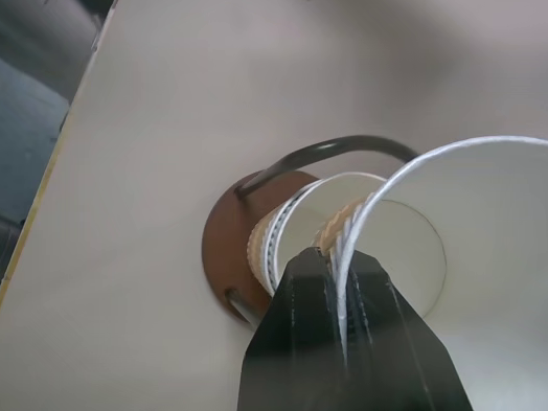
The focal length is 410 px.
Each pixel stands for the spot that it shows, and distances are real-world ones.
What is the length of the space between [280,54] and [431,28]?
0.127m

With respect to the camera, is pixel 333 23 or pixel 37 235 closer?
pixel 37 235

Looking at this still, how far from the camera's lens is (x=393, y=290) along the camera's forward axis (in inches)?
2.73

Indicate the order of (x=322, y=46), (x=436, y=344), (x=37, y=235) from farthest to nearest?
(x=322, y=46) → (x=37, y=235) → (x=436, y=344)

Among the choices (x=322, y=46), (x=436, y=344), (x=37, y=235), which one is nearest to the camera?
(x=436, y=344)

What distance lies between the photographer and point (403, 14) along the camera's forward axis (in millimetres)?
317

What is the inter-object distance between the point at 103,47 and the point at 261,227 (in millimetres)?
151

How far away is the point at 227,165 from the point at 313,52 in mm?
104

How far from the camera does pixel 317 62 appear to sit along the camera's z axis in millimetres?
295

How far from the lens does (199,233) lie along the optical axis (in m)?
0.262

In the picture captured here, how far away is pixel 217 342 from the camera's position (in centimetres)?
25.9

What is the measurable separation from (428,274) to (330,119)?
0.170 metres

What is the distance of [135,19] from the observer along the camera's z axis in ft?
0.878

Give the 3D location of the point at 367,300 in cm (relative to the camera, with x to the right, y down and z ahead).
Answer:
(1.6, 1.6, 6.8)

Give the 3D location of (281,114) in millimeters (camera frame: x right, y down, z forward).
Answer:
(6, -62, 284)

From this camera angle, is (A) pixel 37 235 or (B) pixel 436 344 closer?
(B) pixel 436 344

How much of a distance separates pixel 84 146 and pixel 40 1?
209 mm

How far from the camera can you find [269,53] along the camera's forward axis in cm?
28.8

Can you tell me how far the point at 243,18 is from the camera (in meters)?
0.286

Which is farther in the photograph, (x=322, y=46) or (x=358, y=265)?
(x=322, y=46)

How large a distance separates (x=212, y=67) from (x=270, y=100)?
43 mm

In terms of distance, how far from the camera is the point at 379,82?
30.6 cm

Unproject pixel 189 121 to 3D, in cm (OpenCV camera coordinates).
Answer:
(-5.4, -5.4, 26.9)
